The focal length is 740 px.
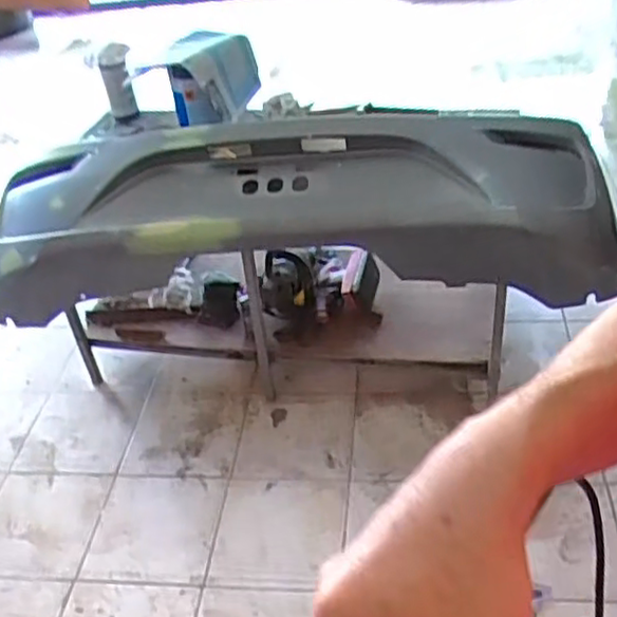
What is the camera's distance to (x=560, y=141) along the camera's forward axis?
1.70 m

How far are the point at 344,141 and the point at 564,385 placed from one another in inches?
57.96

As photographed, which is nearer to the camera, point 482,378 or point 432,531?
point 432,531

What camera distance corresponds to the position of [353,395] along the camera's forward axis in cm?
199.1

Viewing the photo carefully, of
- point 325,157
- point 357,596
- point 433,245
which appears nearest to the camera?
point 357,596

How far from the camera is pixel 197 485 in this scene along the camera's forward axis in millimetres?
1817

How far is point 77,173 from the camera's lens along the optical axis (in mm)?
1719

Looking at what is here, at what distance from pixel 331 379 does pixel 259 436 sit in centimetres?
24.2

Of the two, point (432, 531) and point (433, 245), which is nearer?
point (432, 531)

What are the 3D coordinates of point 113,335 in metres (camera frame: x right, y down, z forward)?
(-0.548, 0.076, 2.070)

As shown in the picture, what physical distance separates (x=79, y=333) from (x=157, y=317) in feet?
0.74

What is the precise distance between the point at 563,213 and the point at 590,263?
0.13 m

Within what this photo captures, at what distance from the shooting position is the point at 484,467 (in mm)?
306

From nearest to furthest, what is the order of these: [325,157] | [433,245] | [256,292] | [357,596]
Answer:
[357,596]
[433,245]
[325,157]
[256,292]

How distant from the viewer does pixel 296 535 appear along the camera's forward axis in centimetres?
167.7

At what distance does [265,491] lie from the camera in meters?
1.78

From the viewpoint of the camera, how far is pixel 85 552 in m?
1.69

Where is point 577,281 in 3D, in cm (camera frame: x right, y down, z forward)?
(59.6, -6.0, 163.4)

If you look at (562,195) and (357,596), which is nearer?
(357,596)

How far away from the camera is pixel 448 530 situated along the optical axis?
0.29 meters

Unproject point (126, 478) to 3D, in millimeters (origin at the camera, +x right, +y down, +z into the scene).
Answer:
(-462, 430, 1864)

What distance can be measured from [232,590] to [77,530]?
0.43m

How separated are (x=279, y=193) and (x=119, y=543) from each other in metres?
0.89
